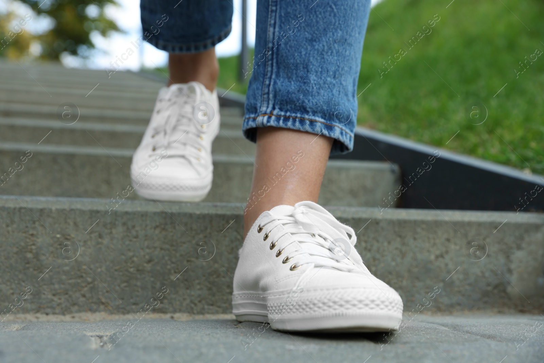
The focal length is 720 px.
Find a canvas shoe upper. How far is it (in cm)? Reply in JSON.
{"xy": [309, 276], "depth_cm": 63.2}
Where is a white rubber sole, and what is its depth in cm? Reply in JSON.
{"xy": [317, 319], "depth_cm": 60.7}
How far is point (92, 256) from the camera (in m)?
0.794
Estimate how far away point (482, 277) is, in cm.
85.9
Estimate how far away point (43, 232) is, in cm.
78.8
